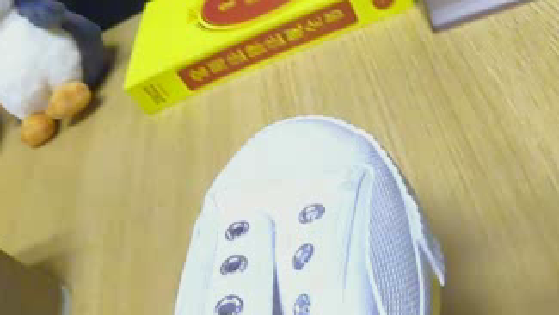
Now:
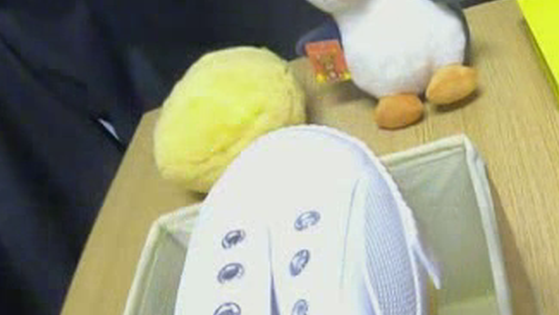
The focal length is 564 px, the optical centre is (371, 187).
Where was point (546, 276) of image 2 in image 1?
[77, 276]
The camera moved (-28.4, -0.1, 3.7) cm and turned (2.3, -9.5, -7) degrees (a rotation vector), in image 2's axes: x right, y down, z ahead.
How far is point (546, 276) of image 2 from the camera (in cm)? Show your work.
In image 1: (77, 276)
Lens distortion: too large to triangulate
Depth ≈ 37.1 cm
